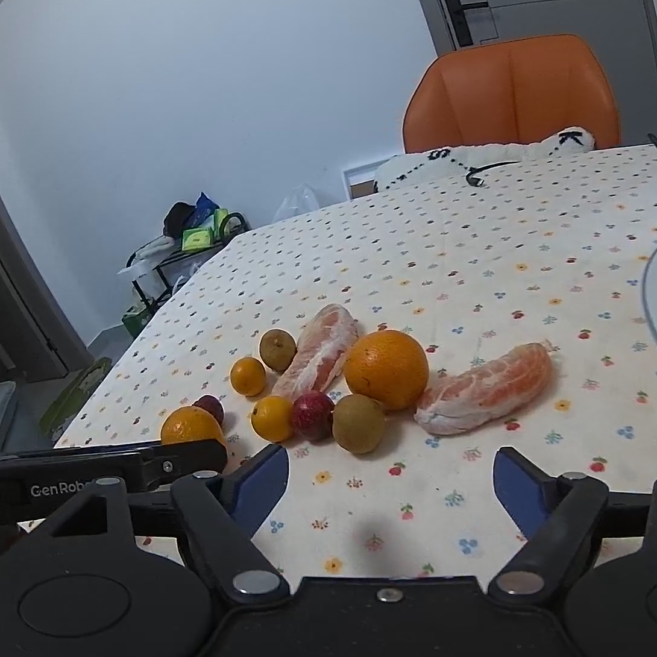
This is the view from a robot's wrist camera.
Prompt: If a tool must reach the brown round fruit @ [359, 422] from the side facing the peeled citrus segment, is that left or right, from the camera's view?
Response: right

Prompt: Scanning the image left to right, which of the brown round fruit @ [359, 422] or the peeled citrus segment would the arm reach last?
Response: the peeled citrus segment

